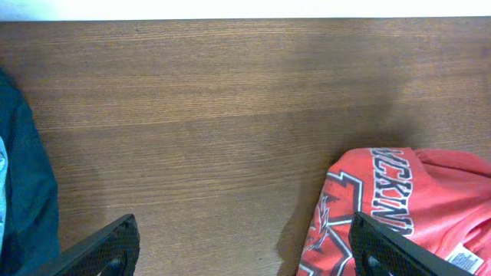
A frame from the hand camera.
Q1. I need to line up with the white label at x=461, y=257. How far sideways? Answer in centimeters.
A1. 25.4 right

Q2. Given the gripper's current pointing direction, how far ahead of the fingertips is the white label at x=461, y=257? Answer in centimeters.
A2. 13.0

Q3. I'm the arm. In my wrist camera, how far is the white label at x=461, y=257 above or below where I'm pointing? Answer in centimeters.
A3. 18.3 down

